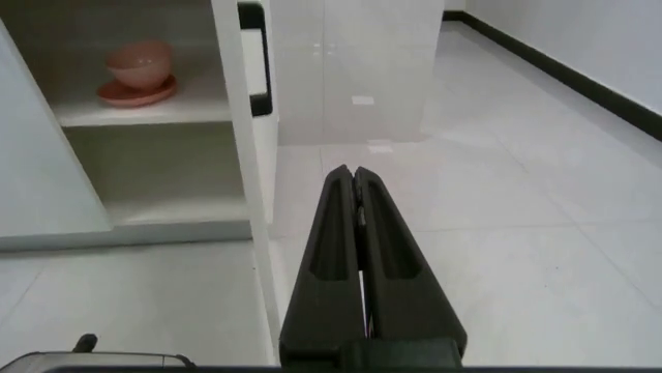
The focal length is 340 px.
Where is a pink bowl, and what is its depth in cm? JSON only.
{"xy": [143, 68], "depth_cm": 73.3}
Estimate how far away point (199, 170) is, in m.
1.00
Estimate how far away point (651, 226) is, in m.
1.03
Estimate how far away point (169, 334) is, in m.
0.77
